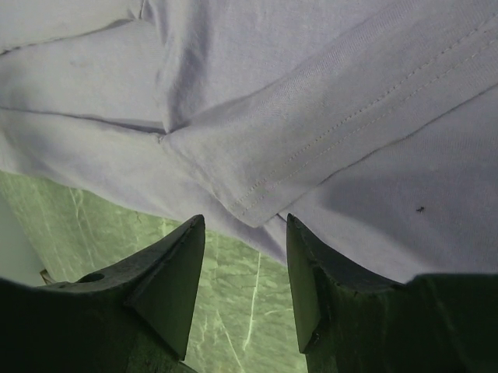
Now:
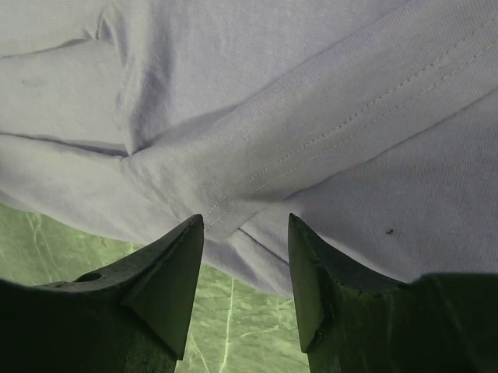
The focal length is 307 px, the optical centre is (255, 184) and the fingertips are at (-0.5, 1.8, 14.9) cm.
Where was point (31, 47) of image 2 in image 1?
[80, 29]
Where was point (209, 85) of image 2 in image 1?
[244, 62]
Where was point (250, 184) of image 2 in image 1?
[288, 166]
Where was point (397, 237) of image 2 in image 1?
[427, 214]
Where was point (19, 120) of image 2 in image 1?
[66, 100]
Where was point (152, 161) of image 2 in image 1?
[195, 141]
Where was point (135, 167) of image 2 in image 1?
[178, 148]
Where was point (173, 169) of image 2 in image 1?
[214, 149]
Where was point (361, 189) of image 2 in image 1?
[395, 165]
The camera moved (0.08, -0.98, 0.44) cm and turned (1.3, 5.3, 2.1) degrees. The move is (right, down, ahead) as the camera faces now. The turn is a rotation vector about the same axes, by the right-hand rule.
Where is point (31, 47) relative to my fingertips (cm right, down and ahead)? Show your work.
In image 1: (80, 29)
Lens distortion: small
With the camera's turn undone = (80, 29) rotated by (-1.3, -5.3, -2.1) degrees = (37, 36)
Disparity in y = 36 - 47 = -11 px
Pixels from centre = 36 - 184 = -148 px
Depth = (focal length · move down - pixels from centre · move ahead) / disparity = (307 · (-0.98) - (-148) · 0.44) / (-11) = (-300.86 - (-65.12)) / (-11) = -235.74 / (-11) = 21.4 cm
Right of the camera ≈ -15.8 cm
Down from the camera ≈ -9.8 cm
From the fingertips = (right, down, depth) - fingertips = (-15.8, -9.8, 21.4) - (-0.5, 1.8, 14.9) = (-15.3, -11.6, 6.5) cm
Is that point where the fingertips would close? no
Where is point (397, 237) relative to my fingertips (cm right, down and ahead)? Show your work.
In image 1: (427, 214)
Lens distortion: small
With the camera's turn undone = (427, 214) rotated by (-1.3, -5.3, -2.1) degrees = (393, 214)
Disparity in y = 214 - 237 = -23 px
Pixels from centre = 214 - 184 = 30 px
Depth = (focal length · move down - pixels from centre · move ahead) / disparity = (307 · (-0.98) - 30 · 0.44) / (-23) = (-300.86 - 13.2) / (-23) = -314.06 / (-23) = 13.7 cm
Right of the camera = (x - centre x) · depth / focal length = (397 - 255) · 13.7 / 307 = 6.3 cm
Down from the camera = (y - centre y) · depth / focal length = (237 - 184) · 13.7 / 307 = 2.4 cm
From the fingertips = (right, down, depth) - fingertips = (6.3, 2.4, 13.7) - (-0.5, 1.8, 14.9) = (6.8, 0.6, -1.2) cm
Is that point where the fingertips would close? no
